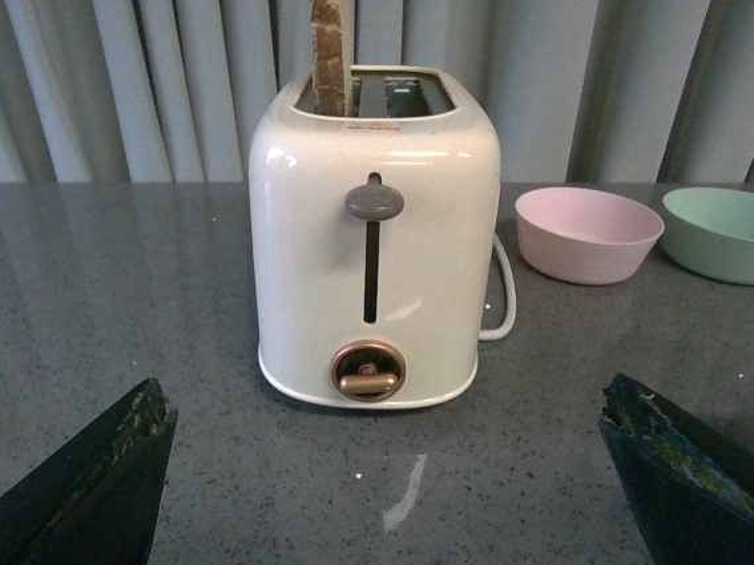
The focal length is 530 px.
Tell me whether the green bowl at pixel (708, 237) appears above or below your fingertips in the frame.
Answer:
above
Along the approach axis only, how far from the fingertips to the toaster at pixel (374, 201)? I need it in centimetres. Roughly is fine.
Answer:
11 cm
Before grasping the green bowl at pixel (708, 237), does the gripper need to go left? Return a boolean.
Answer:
false
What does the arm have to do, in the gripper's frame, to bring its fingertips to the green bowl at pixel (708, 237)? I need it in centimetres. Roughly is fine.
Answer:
right by 29 cm, down by 11 cm and forward by 30 cm
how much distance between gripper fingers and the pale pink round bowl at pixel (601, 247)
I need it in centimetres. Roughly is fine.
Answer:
35 cm
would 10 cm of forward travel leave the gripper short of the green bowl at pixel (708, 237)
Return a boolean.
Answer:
true
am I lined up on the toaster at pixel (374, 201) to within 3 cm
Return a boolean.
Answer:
true
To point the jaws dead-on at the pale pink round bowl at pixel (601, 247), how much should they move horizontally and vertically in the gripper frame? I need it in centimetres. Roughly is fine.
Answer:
right by 20 cm and down by 11 cm
